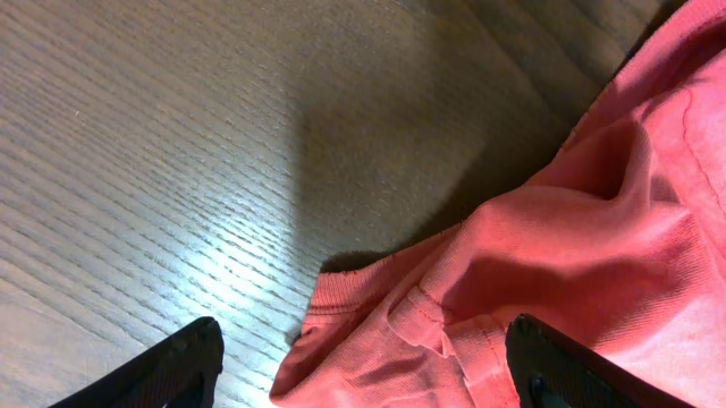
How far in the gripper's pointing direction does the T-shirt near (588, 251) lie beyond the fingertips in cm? The gripper's remaining advance to be level with the T-shirt near (588, 251) is 4.8 centimetres.
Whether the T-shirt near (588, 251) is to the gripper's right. yes
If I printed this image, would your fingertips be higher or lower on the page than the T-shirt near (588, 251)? The fingertips are lower in the image.
